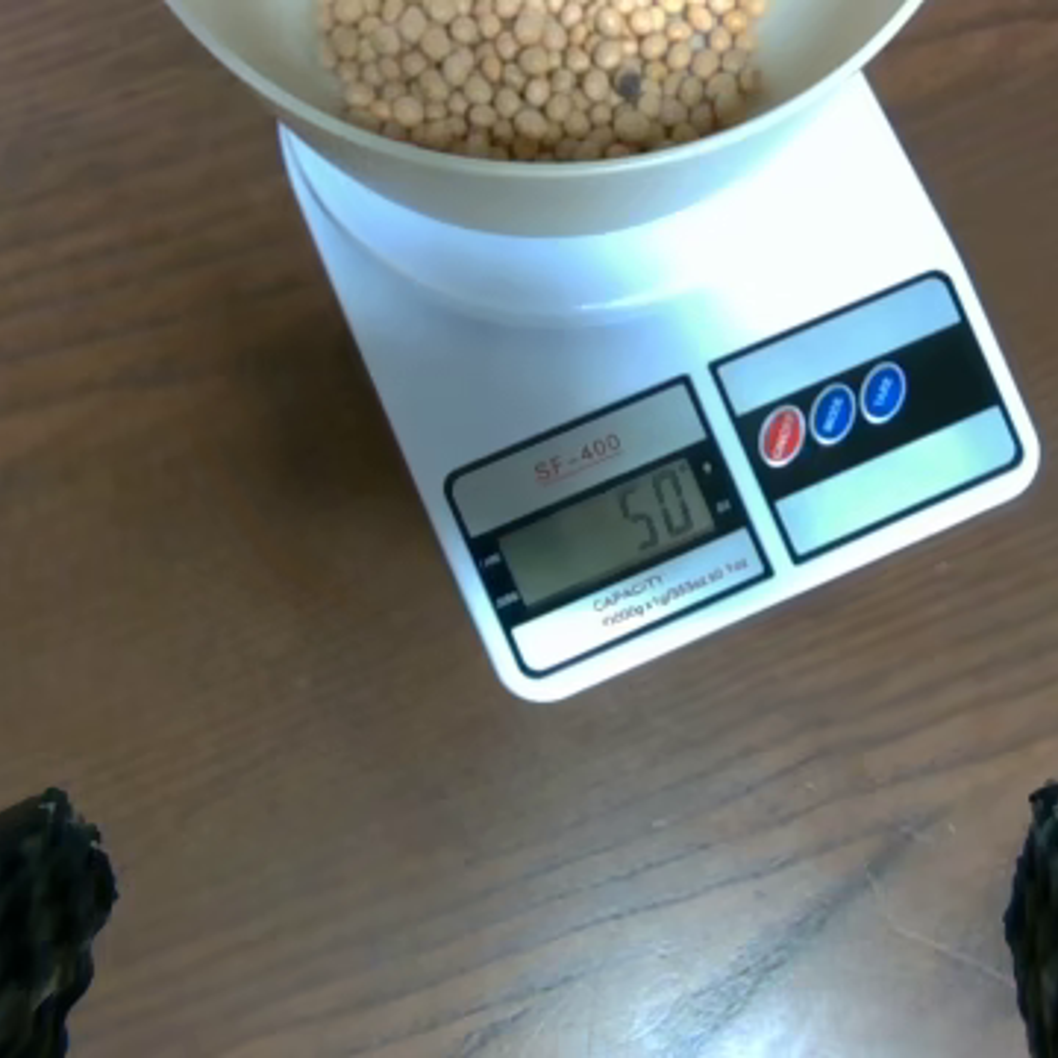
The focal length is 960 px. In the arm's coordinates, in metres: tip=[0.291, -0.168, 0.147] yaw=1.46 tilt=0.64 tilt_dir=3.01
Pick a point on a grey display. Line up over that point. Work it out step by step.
Grey display: at (621, 527)
Where the gripper would land: (552, 772)
Offset right in the image ≈ 0.016 m
Offset up in the image ≈ 0.061 m
Image right, in the arm's axes = (cos(yaw), sin(yaw)) = (cos(1.46), sin(1.46)) = (0.111, 0.994)
Image up, in the arm's axes = (-sin(yaw), cos(yaw)) = (-0.994, 0.111)
Move = offset right · image right + offset up · image up = 0.016 · (0.111, 0.994) + 0.061 · (-0.994, 0.111) = (-0.059, 0.023) m
Goal = tip + move = (0.291, -0.168) + (-0.059, 0.023) = (0.232, -0.145) m
Distance to move = √((-0.059)² + 0.023²) = 0.063 m
Already lined up (within 0.02 m)? 0.063 ≥ 0.02, so no
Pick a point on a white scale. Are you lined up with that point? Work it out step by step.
White scale: at (706, 401)
Where the gripper would land: (552, 772)
Offset right in the image ≈ 0.038 m
Offset up in the image ≈ 0.094 m
Image right, in the arm's axes = (cos(yaw), sin(yaw)) = (cos(1.46), sin(1.46)) = (0.111, 0.994)
Image up, in the arm's axes = (-sin(yaw), cos(yaw)) = (-0.994, 0.111)
Move = offset right · image right + offset up · image up = 0.038 · (0.111, 0.994) + 0.094 · (-0.994, 0.111) = (-0.089, 0.048) m
Goal = tip + move = (0.291, -0.168) + (-0.089, 0.048) = (0.202, -0.120) m
Distance to move = √((-0.089)² + 0.048²) = 0.101 m
Lined up (within 0.02 m)? 0.101 ≥ 0.02, so no
